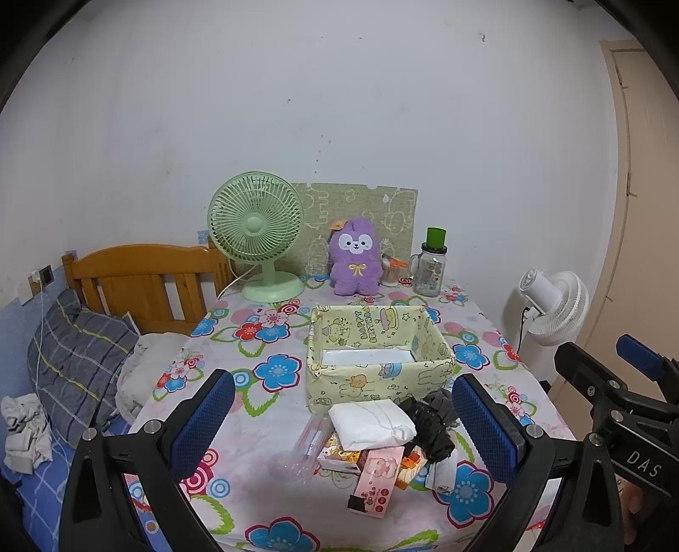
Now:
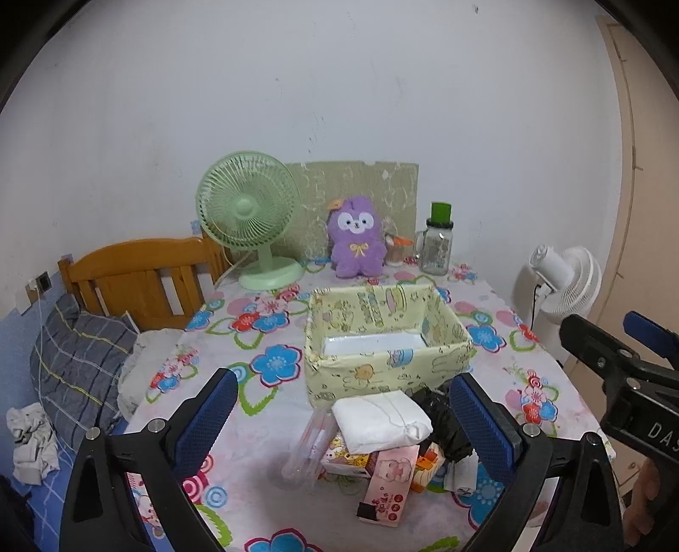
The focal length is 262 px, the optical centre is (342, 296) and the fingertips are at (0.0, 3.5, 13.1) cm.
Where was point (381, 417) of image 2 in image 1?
[372, 420]
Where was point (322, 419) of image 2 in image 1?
[319, 422]
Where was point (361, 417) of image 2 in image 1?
[355, 419]
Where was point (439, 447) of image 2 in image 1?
[421, 450]
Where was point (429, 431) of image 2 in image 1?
[413, 435]
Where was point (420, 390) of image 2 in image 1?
[407, 399]
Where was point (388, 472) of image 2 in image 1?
[376, 469]
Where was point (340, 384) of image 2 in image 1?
[337, 391]
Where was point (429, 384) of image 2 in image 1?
[415, 394]
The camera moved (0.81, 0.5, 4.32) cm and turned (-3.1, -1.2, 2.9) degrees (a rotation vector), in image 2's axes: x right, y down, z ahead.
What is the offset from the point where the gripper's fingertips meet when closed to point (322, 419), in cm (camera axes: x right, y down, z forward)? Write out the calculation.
Match in image 1: (319, 422)
Lens distortion: too large to triangulate
Estimated depth ≈ 29.7 cm
Right of the camera ≈ -2.5 cm
Down from the camera ≈ 15.1 cm
From the fingertips = (right, down, depth) − fingertips = (-2.5, 15.1, 29.7) − (0.0, 3.5, 13.1) = (-2.5, 11.6, 16.6) cm
Would the fingertips close on that exact spot? no
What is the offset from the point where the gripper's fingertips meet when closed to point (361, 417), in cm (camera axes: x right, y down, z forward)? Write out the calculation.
Match in image 1: (355, 419)
Lens distortion: too large to triangulate
Estimated depth ≈ 23.9 cm
Right of the camera ≈ 1.9 cm
Down from the camera ≈ 11.9 cm
From the fingertips = (right, down, depth) − fingertips = (1.9, 11.9, 23.9) − (0.0, 3.5, 13.1) = (1.9, 8.4, 10.8) cm
Would the fingertips close on that exact spot? no
